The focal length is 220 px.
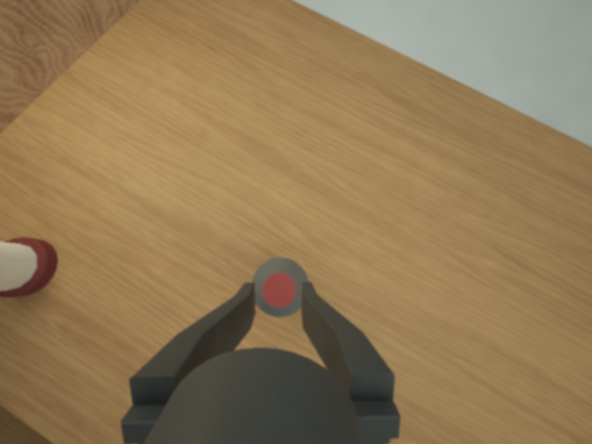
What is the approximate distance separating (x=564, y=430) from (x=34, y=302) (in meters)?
0.83

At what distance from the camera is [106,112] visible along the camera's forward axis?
420mm

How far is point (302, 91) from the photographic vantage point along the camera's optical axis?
1.472ft

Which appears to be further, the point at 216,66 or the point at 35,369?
the point at 216,66

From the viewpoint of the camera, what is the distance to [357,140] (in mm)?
429

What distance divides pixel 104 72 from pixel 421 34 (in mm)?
2083

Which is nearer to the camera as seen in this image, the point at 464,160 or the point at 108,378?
the point at 108,378

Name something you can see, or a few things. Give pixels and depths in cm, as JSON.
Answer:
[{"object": "bottle", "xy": [279, 286], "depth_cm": 20.0}]

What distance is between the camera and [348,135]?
43.1 cm

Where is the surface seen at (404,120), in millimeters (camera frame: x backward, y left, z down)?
(-444, -218, -203)

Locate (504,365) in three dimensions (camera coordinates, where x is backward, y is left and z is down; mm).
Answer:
(-350, -330, 228)

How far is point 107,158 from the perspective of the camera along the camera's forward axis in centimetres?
39.9

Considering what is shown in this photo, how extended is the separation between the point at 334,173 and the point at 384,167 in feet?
0.32

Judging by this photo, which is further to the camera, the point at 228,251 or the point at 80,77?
the point at 80,77

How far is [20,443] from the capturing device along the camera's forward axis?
421mm

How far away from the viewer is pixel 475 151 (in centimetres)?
43.5

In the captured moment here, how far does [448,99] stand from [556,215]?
299 millimetres

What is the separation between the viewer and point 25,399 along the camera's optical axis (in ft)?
1.03
